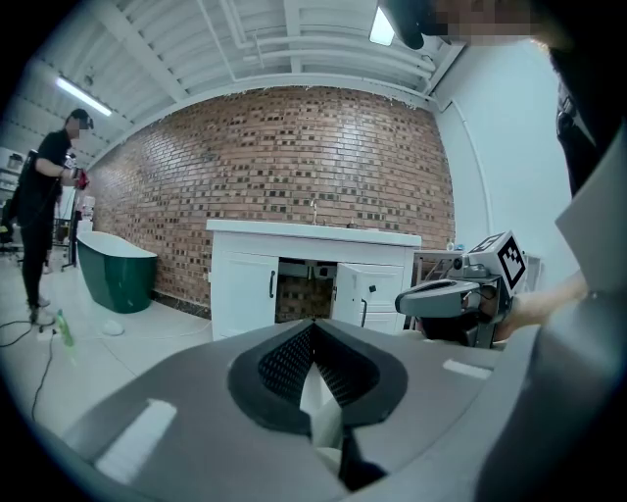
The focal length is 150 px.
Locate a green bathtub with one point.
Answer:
(116, 271)

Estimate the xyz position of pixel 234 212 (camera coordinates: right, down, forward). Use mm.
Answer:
(-656, -308, 1123)

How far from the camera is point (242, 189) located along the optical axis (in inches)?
44.30

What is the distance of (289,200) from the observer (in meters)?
1.123

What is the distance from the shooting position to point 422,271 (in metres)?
1.100

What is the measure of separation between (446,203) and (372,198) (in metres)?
0.826

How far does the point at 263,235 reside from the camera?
64.6 centimetres

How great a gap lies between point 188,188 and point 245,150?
0.672 metres

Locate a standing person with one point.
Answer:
[44,206]

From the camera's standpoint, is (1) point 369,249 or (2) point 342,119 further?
(2) point 342,119

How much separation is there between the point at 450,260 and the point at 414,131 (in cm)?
136.0

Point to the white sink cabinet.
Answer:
(314, 278)

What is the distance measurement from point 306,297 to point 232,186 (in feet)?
3.649

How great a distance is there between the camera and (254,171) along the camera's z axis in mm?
1127

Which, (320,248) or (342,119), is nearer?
(320,248)

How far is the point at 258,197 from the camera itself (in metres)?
1.123

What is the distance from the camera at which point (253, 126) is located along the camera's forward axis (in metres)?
1.131

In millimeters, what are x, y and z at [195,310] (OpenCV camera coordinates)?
(-1097, 566, 1100)

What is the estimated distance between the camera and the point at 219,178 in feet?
3.700
